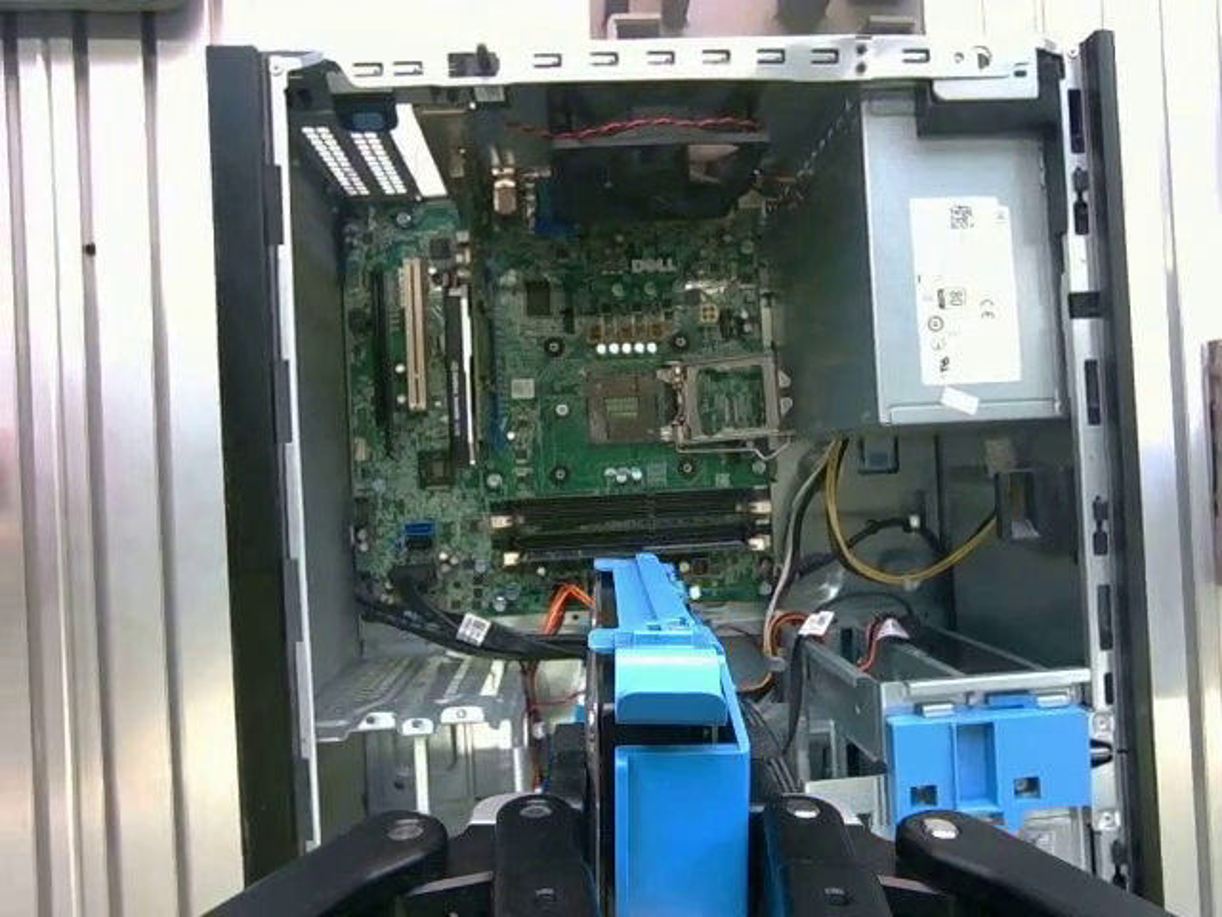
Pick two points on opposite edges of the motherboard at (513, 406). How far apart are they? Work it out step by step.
Physical span ≈ 24.8 cm
Opposite edges: (350, 412), (783, 397)
Span in the image = √((783 − 350)² + (412 − 397)²) = 433 px
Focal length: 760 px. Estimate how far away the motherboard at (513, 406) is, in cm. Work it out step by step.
Depth = focal length × physical span / span in the image = 760 × 24.8 / 433 = 43.5 cm
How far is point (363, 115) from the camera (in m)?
0.312
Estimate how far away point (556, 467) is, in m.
0.444
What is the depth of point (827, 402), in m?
0.370
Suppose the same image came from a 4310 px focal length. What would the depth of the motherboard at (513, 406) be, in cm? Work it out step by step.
Depth = focal length × physical span / span in the image = 4310 × 24.8 / 433 = 246.9 cm
